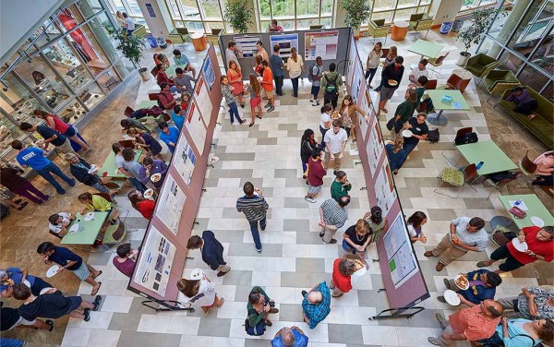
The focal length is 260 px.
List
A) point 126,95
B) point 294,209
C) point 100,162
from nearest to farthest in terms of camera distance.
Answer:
point 294,209 → point 100,162 → point 126,95

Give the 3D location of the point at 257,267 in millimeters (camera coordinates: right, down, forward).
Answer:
(-403, 1903, 5309)

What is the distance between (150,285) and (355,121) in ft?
19.9

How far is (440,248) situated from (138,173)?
249 inches

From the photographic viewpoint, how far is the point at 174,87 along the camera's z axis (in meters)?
8.32

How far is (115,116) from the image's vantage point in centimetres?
937

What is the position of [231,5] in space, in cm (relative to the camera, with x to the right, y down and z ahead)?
(-187, -689, 1069)

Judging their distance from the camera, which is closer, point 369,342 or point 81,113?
point 369,342

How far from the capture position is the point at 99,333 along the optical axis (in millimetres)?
4793

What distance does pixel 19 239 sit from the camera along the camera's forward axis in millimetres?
6281

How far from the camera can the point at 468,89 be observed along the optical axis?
885 cm

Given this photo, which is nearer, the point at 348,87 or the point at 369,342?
the point at 369,342

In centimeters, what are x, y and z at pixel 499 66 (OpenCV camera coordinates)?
(765, -367, 901)

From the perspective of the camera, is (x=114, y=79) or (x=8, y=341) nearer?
(x=8, y=341)

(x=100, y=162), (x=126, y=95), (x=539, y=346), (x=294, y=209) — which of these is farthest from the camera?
(x=126, y=95)

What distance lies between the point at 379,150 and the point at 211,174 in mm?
4223

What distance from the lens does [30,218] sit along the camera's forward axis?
6680 mm

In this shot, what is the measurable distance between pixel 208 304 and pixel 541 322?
14.9 feet

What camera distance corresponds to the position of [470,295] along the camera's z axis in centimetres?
409

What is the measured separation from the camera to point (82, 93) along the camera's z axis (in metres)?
9.16

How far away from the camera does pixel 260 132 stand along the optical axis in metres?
8.05

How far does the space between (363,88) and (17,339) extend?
28.4 feet

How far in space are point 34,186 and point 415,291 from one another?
353 inches
